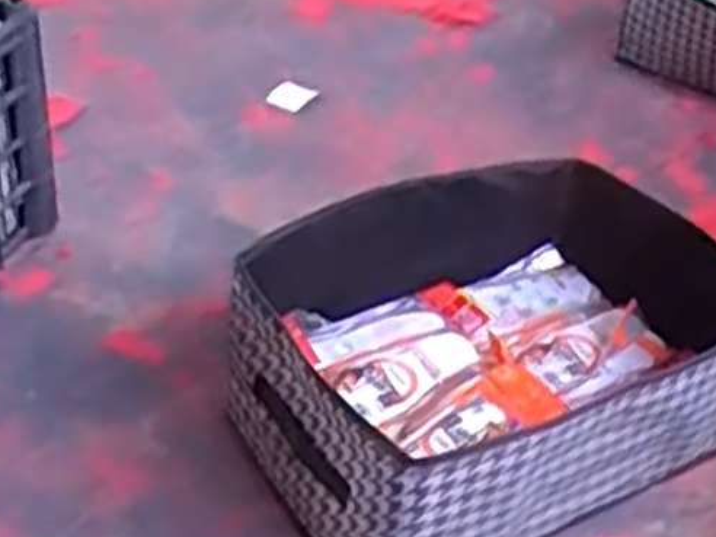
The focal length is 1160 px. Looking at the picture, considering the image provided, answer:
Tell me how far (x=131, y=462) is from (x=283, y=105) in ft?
2.192

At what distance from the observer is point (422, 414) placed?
1.054m

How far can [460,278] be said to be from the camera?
1219mm

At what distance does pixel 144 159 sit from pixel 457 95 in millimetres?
483

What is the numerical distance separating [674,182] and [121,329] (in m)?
0.792

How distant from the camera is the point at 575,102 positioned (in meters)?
1.718

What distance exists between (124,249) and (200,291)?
0.118 meters

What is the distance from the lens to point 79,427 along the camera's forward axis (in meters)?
1.138

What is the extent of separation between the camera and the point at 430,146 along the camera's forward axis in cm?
154.1

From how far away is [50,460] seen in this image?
109.7cm

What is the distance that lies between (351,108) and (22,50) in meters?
0.592

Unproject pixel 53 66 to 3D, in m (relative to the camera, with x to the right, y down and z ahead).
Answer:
(-0.397, -0.265, 1.548)

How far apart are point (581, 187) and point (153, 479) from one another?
0.523 meters

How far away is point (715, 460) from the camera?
3.691ft

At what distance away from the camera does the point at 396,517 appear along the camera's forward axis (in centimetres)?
87.9

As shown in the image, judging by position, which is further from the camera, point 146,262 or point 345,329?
point 146,262

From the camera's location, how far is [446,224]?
1166mm

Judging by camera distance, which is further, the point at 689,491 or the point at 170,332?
the point at 170,332

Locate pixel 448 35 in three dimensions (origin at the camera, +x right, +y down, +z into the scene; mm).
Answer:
(142, -365, 1808)

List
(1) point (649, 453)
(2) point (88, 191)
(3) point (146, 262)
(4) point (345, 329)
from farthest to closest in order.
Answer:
(2) point (88, 191)
(3) point (146, 262)
(4) point (345, 329)
(1) point (649, 453)

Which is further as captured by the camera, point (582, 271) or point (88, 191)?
point (88, 191)

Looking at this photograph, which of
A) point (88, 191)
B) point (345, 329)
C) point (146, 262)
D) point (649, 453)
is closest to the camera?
point (649, 453)

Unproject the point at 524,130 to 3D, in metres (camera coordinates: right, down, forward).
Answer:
(0.241, -0.200, 1.663)
